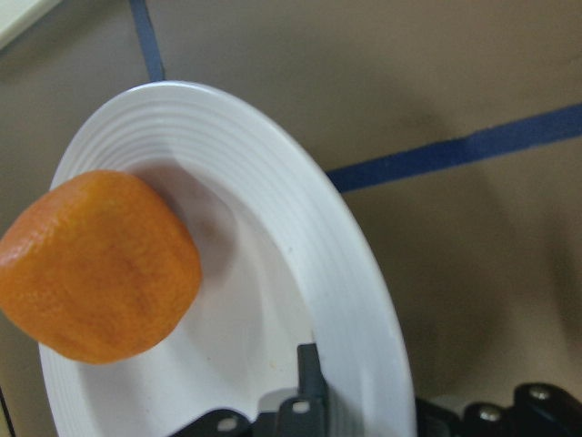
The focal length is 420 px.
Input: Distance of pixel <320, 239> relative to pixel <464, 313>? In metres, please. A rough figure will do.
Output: roughly 0.06 m
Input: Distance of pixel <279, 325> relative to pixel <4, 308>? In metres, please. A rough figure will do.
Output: roughly 0.11 m
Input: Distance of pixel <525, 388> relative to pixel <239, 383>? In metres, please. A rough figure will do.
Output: roughly 0.13 m
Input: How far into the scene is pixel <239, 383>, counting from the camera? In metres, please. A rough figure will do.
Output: roughly 0.20 m
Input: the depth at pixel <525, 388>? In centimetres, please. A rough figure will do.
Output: roughly 11 cm
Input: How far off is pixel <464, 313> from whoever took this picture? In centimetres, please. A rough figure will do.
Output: roughly 16 cm
